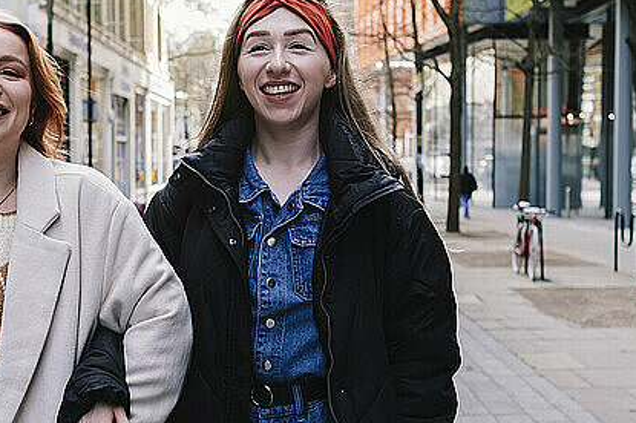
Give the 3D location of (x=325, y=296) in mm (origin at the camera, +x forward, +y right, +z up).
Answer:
(2497, 18, -206)

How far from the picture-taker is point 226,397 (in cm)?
251

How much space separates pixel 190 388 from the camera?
255 centimetres

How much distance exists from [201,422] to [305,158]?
0.74 m

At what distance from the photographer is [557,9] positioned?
34539 millimetres

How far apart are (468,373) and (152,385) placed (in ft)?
21.8

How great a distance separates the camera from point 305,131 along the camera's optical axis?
2756mm

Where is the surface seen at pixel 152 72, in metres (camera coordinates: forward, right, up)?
(47.20, -7.61, 6.37)

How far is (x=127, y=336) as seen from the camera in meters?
2.35

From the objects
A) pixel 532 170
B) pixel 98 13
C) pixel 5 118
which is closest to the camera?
pixel 5 118

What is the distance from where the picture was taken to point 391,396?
8.31 feet

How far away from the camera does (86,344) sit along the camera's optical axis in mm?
2365

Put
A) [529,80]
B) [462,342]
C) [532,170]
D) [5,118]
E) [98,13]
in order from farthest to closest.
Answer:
[532,170] > [98,13] > [529,80] > [462,342] > [5,118]

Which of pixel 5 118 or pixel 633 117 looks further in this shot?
pixel 633 117

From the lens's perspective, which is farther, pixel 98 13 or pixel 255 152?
pixel 98 13

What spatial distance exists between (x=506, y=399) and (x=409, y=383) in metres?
5.34

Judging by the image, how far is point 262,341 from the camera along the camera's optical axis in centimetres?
251

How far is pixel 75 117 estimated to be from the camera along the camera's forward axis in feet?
91.2

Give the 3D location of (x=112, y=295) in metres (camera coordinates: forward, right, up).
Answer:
(2.38, -0.48, -0.19)

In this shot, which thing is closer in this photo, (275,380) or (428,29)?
(275,380)

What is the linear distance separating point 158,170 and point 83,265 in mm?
50737

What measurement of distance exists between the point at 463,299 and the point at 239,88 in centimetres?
1103

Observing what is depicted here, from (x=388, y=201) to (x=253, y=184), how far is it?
0.35m
